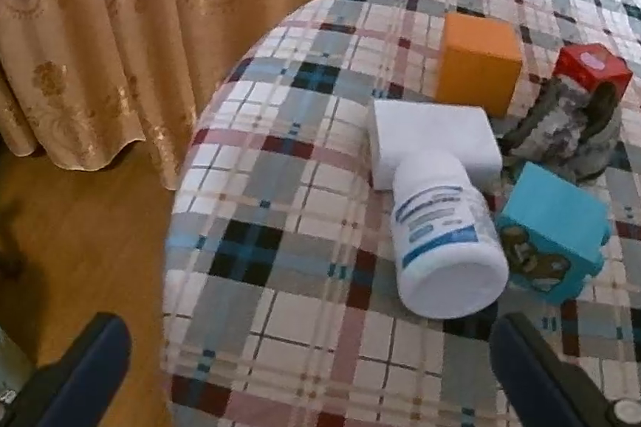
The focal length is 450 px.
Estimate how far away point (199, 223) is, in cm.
16.7
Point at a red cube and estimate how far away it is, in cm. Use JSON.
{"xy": [589, 64], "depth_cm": 20.7}
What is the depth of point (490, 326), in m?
0.145
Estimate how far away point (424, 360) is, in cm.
13.3
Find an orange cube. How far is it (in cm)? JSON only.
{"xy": [478, 71], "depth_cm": 20.4}
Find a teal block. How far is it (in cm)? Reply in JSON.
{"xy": [552, 227], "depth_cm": 13.7}
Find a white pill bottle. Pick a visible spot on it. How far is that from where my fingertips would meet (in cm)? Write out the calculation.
Where the fingertips would meet: at (307, 308), depth ≈ 13.1 cm
White pill bottle: at (450, 260), depth ≈ 12.6 cm
Forward = object depth - fingertip depth = 12.6 - 13.1 = -0.5 cm
Right of the fingertips ≈ 4.2 cm
Down from the fingertips ≈ -1.5 cm
Straight-line distance = √(forward² + right² + down²) = √((-0.5)² + 4.2² + (-1.5)²) = 4.5 cm
